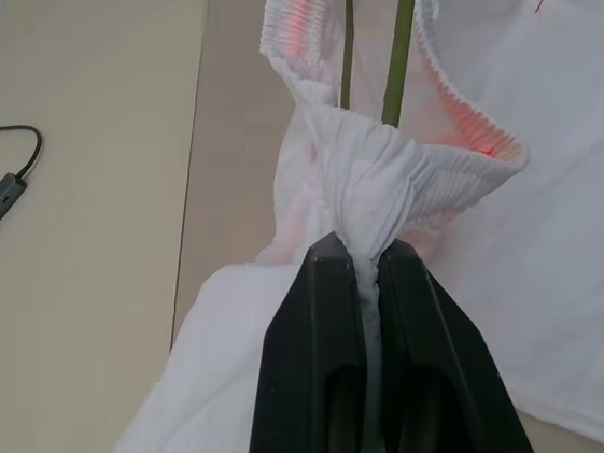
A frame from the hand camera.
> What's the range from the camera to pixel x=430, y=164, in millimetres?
~85 mm.
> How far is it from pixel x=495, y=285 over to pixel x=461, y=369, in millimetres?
~189 mm.
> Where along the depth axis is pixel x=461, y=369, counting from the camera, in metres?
~0.061 m.
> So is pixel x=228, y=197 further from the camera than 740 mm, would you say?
No.
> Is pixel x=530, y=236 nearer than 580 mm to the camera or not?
Yes.
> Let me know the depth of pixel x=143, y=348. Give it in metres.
~0.294 m.
